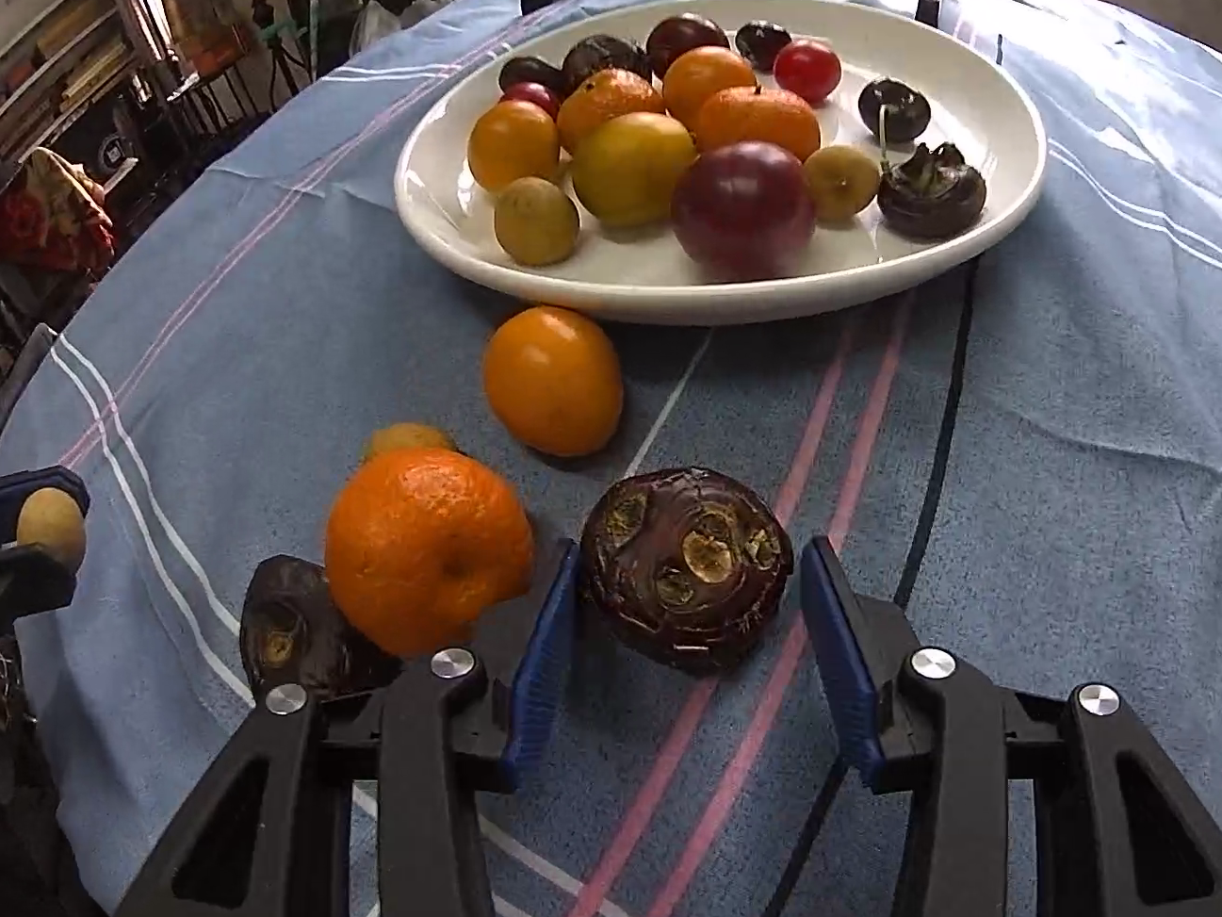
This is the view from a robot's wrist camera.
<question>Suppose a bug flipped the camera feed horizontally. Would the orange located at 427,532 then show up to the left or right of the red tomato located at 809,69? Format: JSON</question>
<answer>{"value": "right"}</answer>
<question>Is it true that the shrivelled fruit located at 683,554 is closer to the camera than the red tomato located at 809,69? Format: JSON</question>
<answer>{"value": "yes"}</answer>
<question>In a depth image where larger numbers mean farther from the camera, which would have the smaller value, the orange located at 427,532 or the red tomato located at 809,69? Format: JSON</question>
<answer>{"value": "the orange"}</answer>
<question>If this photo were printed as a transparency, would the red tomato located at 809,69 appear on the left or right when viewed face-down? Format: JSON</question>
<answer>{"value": "left"}</answer>
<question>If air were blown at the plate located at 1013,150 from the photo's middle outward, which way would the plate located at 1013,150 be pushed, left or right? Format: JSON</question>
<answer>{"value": "right"}</answer>
